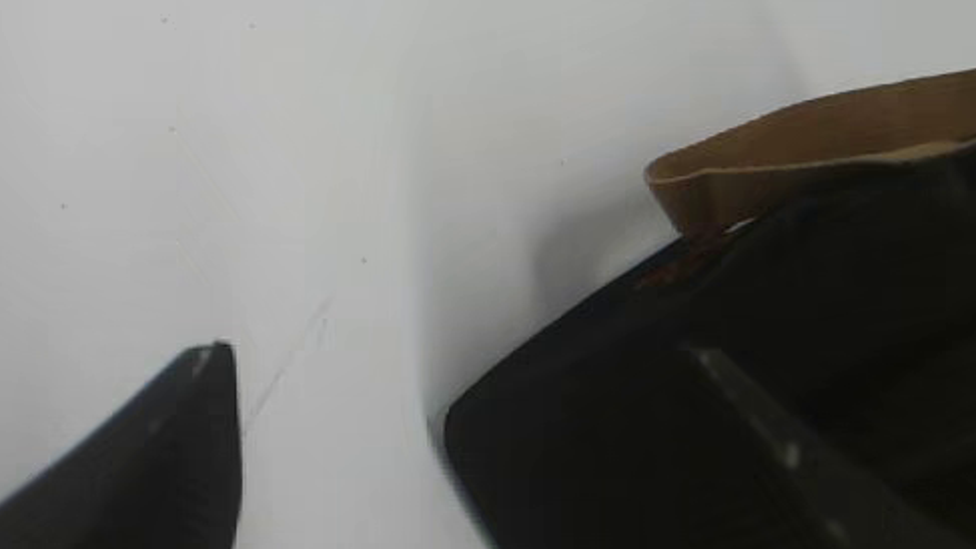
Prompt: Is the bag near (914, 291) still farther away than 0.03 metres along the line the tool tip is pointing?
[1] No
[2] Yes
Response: 2

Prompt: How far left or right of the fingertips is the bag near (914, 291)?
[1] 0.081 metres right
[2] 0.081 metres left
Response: 1

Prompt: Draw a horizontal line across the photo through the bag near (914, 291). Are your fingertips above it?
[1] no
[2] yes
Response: 1

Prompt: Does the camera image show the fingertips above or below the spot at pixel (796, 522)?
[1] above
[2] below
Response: 1

